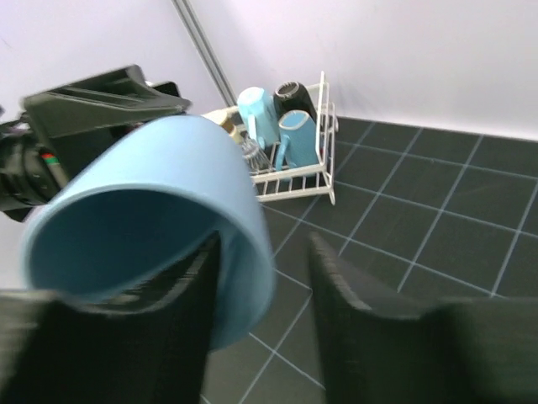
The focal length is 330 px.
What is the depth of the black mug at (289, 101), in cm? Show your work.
True size ~ 7.4 cm
Endpoints: (273, 101), (311, 101)
Apparent size = 311 - 273 = 38 px
Depth = focal length * true size / apparent size = 330 * 7.4 / 38 = 64.3 cm
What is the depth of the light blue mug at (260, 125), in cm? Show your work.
True size ~ 12.7 cm
Endpoints: (251, 88), (266, 147)
Apparent size = sqrt((266 - 251)**2 + (147 - 88)**2) = 61 px
Depth = focal length * true size / apparent size = 330 * 12.7 / 61 = 68.7 cm
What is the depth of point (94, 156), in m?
0.21
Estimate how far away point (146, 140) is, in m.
0.12
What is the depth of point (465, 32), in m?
0.51
